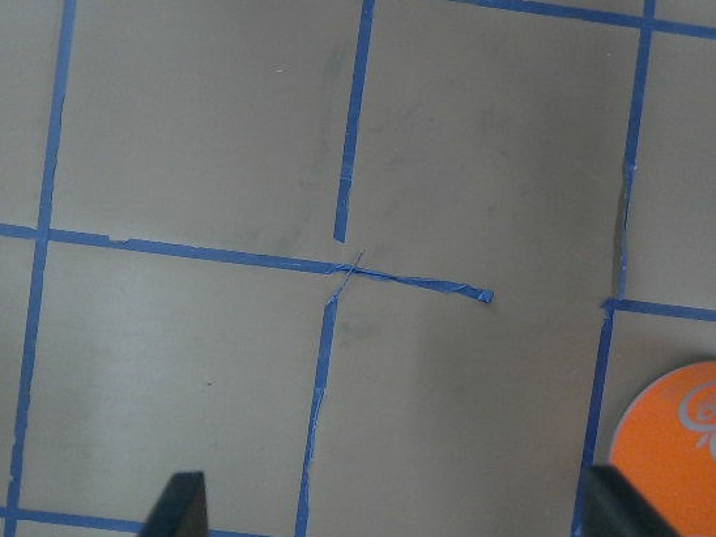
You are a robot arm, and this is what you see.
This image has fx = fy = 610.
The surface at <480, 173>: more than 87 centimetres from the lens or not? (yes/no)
no
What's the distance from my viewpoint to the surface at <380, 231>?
51.1 centimetres
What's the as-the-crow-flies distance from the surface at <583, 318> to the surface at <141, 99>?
41.4 centimetres
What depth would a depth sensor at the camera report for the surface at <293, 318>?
51.1 centimetres
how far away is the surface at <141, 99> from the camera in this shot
49.6 centimetres
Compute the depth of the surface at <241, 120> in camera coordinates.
50.1 centimetres
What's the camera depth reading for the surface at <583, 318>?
52.3 centimetres
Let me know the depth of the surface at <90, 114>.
49.4 centimetres
